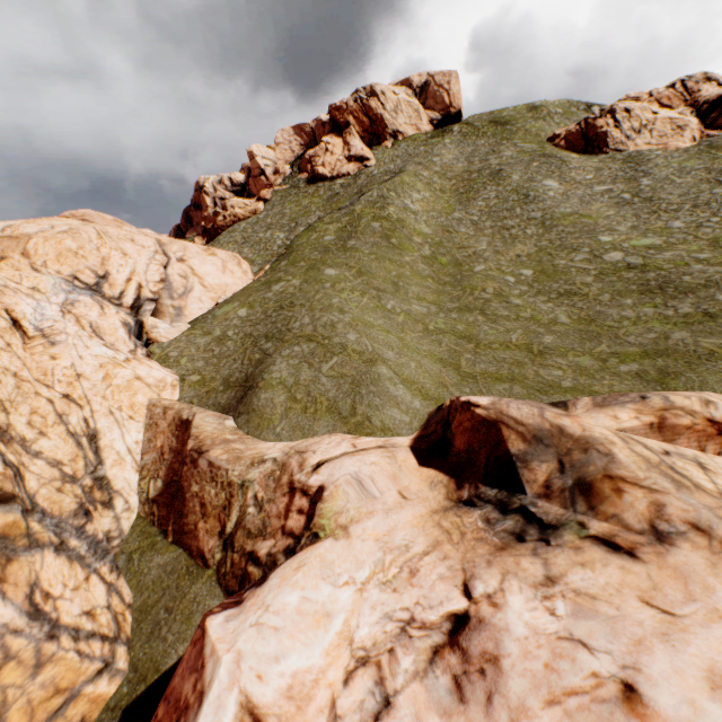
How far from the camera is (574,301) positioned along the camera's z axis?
22438 millimetres

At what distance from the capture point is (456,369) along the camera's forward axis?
739 inches

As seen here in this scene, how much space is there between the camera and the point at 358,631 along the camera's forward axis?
289 inches

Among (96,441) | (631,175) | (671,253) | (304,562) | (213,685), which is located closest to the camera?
(213,685)

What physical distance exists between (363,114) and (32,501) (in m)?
74.9

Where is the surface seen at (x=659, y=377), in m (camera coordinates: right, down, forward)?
(12.92, 0.71, 15.62)

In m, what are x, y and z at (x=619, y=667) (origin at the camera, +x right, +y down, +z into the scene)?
(3.94, 4.67, 5.50)

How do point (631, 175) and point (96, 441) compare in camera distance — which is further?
point (631, 175)

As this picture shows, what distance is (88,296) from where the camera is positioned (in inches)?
792

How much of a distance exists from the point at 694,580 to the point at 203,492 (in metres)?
13.4

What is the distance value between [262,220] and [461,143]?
116ft

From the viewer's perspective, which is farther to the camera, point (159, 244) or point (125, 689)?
point (159, 244)

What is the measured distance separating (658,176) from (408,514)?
139 feet

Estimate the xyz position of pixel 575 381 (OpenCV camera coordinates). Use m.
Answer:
(9.94, 0.97, 16.70)

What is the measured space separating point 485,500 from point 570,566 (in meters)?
2.84

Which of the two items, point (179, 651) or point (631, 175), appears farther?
point (631, 175)

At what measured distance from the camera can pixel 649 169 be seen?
36.5m

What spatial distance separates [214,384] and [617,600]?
18.5 metres

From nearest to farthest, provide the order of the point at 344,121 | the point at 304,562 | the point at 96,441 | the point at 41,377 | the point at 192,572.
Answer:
1. the point at 304,562
2. the point at 192,572
3. the point at 41,377
4. the point at 96,441
5. the point at 344,121

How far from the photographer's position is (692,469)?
950cm

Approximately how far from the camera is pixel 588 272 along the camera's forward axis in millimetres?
24750

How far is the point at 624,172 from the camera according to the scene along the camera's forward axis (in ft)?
124

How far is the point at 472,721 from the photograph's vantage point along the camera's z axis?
5824 millimetres
